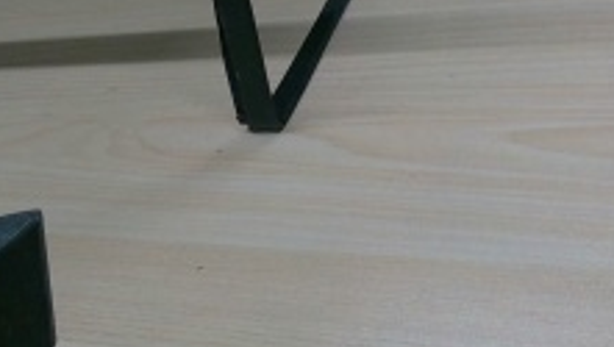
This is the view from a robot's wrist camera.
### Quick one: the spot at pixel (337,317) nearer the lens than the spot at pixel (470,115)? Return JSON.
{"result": true}

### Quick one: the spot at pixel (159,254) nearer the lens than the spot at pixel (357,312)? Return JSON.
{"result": false}

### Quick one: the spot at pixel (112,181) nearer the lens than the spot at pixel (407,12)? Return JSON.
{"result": true}

